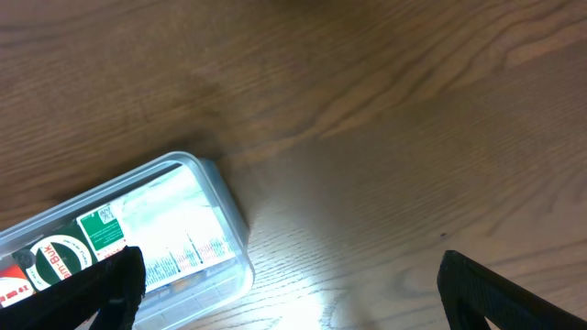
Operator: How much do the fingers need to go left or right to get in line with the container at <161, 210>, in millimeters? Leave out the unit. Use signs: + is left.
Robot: 120
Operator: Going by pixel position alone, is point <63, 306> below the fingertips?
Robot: yes
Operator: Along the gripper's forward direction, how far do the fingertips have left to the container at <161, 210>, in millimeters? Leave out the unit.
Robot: 158
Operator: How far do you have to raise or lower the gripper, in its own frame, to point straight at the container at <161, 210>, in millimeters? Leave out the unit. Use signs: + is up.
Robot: -81
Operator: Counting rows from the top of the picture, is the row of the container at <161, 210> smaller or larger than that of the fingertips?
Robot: smaller
